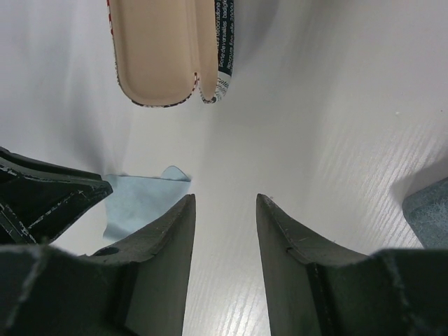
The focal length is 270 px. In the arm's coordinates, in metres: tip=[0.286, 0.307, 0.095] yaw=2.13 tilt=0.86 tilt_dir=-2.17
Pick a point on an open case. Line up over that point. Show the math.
Open case: at (168, 49)
Spot straight below the gripper: (266, 179)
Gap right in the picture: about -0.080 m
Gap up in the picture: about 0.106 m
Picture right, in the arm's axes = (cos(yaw), sin(yaw)) = (cos(2.13), sin(2.13)) = (-0.531, 0.848)
Picture up, in the arm's axes = (-sin(yaw), cos(yaw)) = (-0.848, -0.531)
Move = gap right * picture right + gap up * picture up = -0.080 * (-0.531, 0.848) + 0.106 * (-0.848, -0.531) = (-0.047, -0.124) m
Target = tip + move = (0.286, 0.307) + (-0.047, -0.124) = (0.239, 0.183) m
Length of the move = sqrt((-0.047)^2 + (-0.124)^2) = 0.133 m
Lined up to begin with (within 0.02 m)? 0.133 >= 0.02, so no
